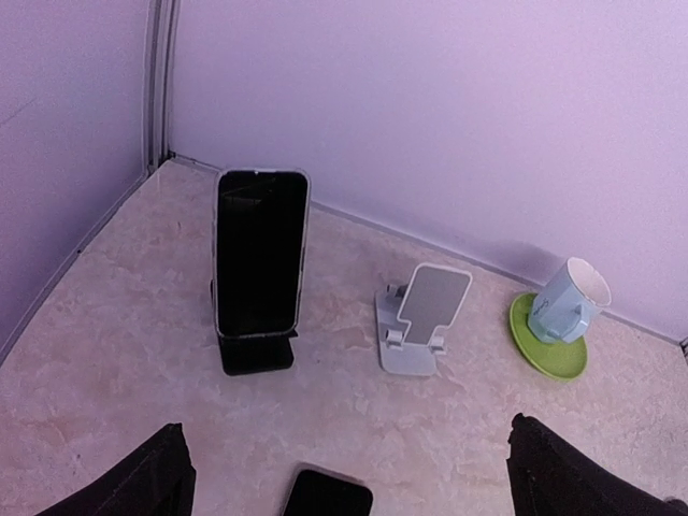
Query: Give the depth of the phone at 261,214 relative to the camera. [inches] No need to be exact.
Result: Approx. 11 inches
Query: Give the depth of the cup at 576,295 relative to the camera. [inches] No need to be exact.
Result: Approx. 16 inches
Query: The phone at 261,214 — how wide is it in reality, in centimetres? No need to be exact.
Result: Approx. 7 centimetres
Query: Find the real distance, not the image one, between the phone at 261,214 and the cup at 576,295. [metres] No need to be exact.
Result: Approx. 0.38 metres
